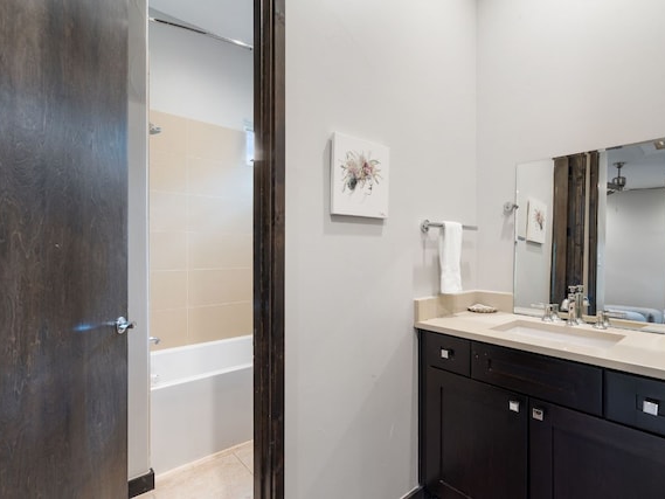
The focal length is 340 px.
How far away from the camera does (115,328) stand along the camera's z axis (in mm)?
1152

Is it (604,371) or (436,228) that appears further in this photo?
(436,228)

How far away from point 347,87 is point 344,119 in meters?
0.14

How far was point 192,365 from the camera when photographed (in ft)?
8.38

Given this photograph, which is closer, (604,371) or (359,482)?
(604,371)

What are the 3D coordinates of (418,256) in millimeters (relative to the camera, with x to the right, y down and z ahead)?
(434, 35, 1680)

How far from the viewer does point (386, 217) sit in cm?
151

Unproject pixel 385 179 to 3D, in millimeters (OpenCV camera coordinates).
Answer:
(235, -312, 1495)

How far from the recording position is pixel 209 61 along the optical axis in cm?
271

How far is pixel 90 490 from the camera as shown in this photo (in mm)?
1013

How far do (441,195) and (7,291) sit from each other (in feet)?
5.60

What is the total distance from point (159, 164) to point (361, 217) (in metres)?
1.80

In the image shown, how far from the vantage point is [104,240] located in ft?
3.54

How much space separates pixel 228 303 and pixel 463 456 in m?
2.01

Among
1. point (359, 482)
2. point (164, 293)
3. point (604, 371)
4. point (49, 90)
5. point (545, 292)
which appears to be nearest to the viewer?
point (49, 90)

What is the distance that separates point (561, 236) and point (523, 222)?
0.20 meters

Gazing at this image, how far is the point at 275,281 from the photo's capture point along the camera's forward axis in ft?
3.84

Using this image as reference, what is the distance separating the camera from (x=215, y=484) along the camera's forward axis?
1.81 m

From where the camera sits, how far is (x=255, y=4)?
1197 millimetres

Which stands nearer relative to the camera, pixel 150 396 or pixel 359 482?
pixel 359 482

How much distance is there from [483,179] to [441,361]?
113 centimetres

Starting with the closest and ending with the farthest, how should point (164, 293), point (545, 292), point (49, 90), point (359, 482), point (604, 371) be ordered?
point (49, 90) < point (604, 371) < point (359, 482) < point (545, 292) < point (164, 293)

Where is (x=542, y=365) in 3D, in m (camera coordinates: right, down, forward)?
(0.78, 0.43, 1.23)
